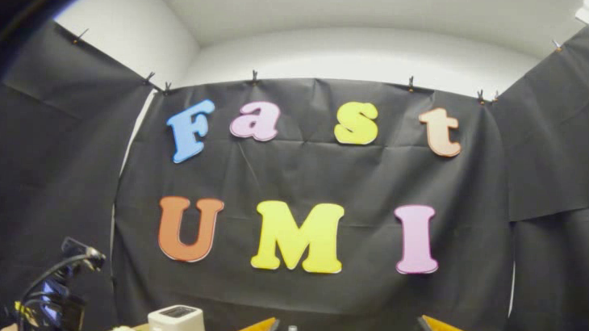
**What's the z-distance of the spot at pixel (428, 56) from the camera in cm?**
around 212.2 cm

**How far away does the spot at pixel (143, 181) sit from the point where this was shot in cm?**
around 123.4 cm

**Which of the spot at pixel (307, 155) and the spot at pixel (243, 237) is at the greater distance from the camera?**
the spot at pixel (307, 155)

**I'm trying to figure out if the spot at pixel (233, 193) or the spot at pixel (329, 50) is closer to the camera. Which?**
the spot at pixel (233, 193)

